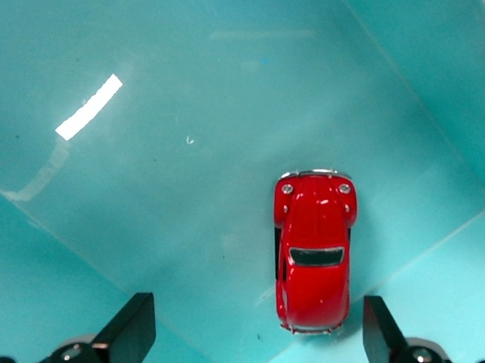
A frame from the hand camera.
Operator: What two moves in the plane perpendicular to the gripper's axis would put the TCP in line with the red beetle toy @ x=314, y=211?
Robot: 1.0 inches right; 1.4 inches up
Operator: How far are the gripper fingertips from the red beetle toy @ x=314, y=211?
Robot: approx 2.1 inches
